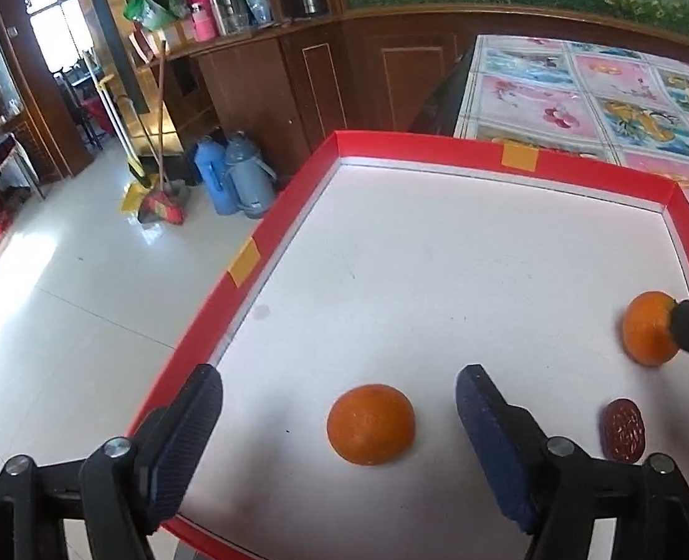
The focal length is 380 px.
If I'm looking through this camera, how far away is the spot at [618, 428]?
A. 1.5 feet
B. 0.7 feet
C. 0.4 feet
C
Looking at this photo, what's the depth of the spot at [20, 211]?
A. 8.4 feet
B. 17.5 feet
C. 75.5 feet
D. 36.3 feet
A
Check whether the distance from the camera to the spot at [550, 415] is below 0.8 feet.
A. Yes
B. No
A
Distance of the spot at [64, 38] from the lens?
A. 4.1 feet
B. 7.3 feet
B
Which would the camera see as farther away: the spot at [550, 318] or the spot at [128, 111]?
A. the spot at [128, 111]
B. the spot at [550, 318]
A
